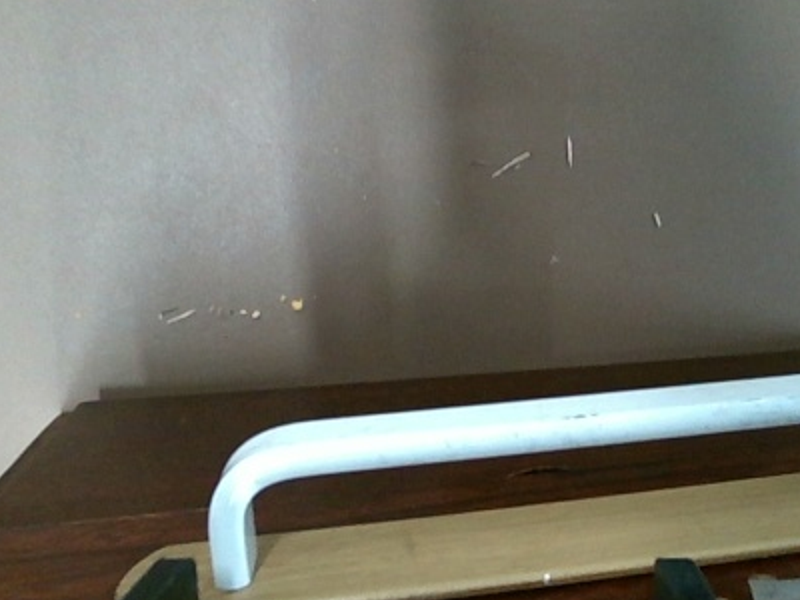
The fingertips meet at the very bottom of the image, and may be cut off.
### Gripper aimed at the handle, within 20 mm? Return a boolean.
false

